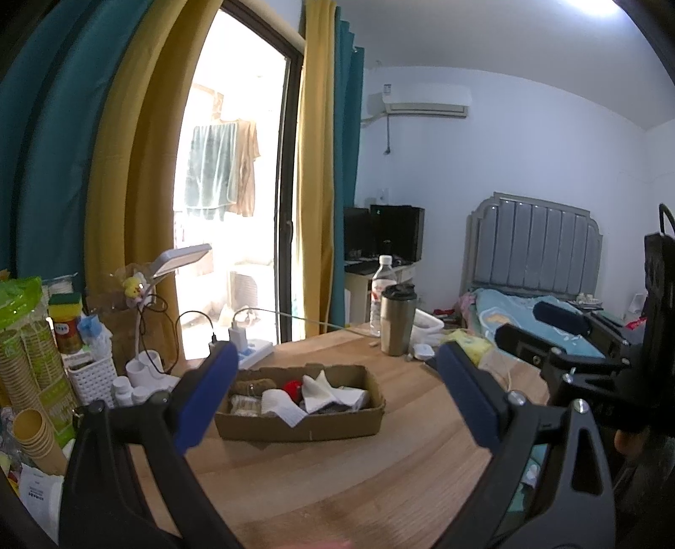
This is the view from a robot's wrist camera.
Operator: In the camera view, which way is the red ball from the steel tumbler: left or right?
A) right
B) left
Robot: B) left
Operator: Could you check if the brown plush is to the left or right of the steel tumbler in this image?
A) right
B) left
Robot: B) left
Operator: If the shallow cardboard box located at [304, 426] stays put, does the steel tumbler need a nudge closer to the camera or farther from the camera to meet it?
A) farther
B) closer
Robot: B) closer
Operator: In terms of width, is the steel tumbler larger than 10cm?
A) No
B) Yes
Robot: A) No
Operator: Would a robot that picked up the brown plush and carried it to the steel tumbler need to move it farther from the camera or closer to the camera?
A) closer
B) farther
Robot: B) farther
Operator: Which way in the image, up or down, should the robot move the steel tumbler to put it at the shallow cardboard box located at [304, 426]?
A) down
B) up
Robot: A) down
